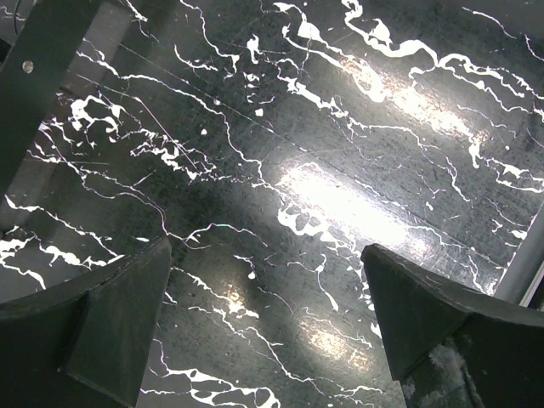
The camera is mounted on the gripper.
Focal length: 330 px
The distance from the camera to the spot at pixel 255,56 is 275 millimetres.
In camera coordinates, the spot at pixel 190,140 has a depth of 274 millimetres.
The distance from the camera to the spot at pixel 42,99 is 237 millimetres.
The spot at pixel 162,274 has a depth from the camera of 136 millimetres.
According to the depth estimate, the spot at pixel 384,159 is 282 millimetres from the camera.
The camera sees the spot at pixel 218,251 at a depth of 277 millimetres.
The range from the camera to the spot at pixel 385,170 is 283 millimetres.
